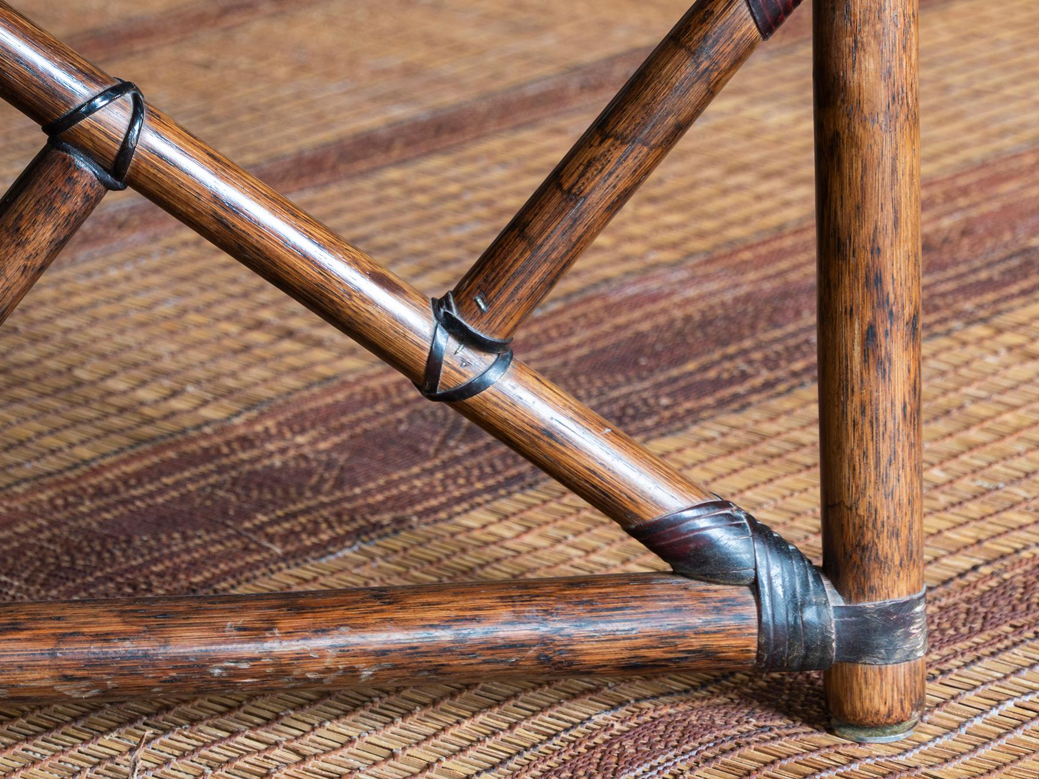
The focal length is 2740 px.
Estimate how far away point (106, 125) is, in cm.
95.2
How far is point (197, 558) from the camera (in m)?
1.147
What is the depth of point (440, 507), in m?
1.181
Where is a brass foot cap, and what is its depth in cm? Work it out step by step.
Location: (874, 731)
Edges: (832, 732), (916, 727)
Span in pixels = √((916 − 832)² + (732 − 727)²) = 84 px
Real span ≈ 3.1 cm
Depth = focal length × real span ÷ span in pixels = 2740 × 3.1 ÷ 84 = 101.1 cm
